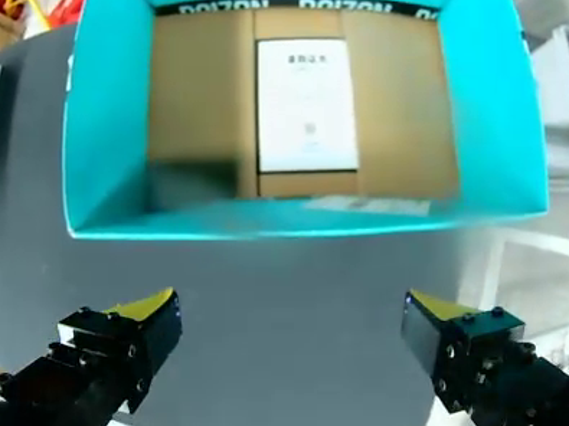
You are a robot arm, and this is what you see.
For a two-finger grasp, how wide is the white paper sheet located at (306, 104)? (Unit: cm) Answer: 11.2
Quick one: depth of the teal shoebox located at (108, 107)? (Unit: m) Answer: 0.252
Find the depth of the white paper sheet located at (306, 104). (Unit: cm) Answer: 34.8
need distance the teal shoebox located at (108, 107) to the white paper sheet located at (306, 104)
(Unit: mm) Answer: 218
